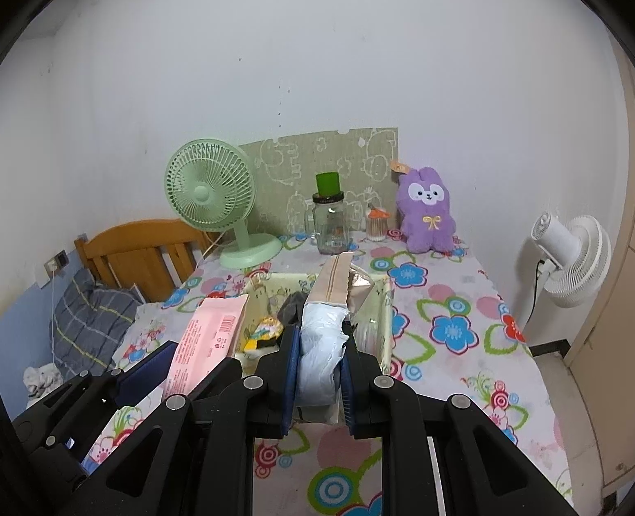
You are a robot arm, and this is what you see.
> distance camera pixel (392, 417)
5.9 cm
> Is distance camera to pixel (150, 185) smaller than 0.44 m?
no
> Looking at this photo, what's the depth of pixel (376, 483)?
17.1 cm
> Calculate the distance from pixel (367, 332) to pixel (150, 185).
83.9 cm
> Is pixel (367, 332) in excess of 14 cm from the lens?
yes
